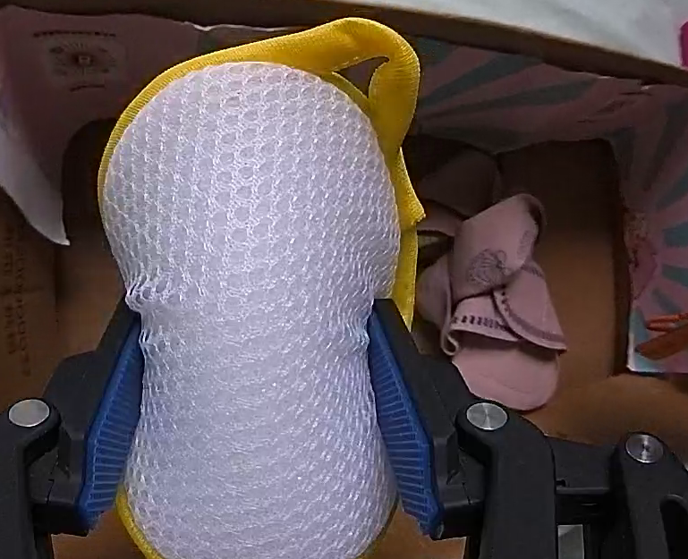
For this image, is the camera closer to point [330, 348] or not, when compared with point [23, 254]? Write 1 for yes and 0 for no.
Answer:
1
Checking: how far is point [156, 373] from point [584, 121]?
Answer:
Estimated: 22.0 centimeters.
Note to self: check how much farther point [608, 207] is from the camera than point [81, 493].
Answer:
About 22.0 centimeters further away.
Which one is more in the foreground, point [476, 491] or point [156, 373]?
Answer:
Looks like point [476, 491].
